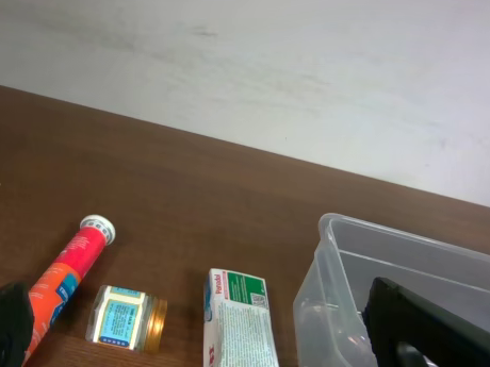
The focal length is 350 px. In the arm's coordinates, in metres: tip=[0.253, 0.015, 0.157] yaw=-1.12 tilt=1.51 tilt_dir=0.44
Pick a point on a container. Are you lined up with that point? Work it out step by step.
Container: at (129, 312)
Going straight down, the gripper lands: below the image
Error right in the image ≈ -0.020 m
Error up in the image ≈ 0.094 m
Image right, in the arm's axes = (cos(yaw), sin(yaw)) = (cos(-1.12), sin(-1.12)) = (0.436, -0.900)
Image up, in the arm's axes = (-sin(yaw), cos(yaw)) = (0.900, 0.436)
Move = error right × image right + error up × image up = -0.020 × (0.436, -0.900) + 0.094 × (0.900, 0.436) = (0.076, 0.059) m
Target = tip + move = (0.253, 0.015) + (0.076, 0.059) = (0.329, 0.074) m
Length of the move = √(0.076² + 0.059²) = 0.096 m
Lined up (within 0.02 m)? 0.096 ≥ 0.02, so no
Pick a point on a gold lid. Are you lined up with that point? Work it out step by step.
Gold lid: at (160, 307)
Going straight down, the gripper lands: below the image
Error right in the image ≈ 0.001 m
Error up in the image ≈ 0.104 m
Image right, in the arm's axes = (cos(yaw), sin(yaw)) = (cos(-1.12), sin(-1.12)) = (0.436, -0.900)
Image up, in the arm's axes = (-sin(yaw), cos(yaw)) = (0.900, 0.436)
Move = error right × image right + error up × image up = 0.001 × (0.436, -0.900) + 0.104 × (0.900, 0.436) = (0.094, 0.044) m
Target = tip + move = (0.253, 0.015) + (0.094, 0.044) = (0.347, 0.059) m
Length of the move = √(0.094² + 0.044²) = 0.104 m
Lined up (within 0.02 m)? 0.104 ≥ 0.02, so no
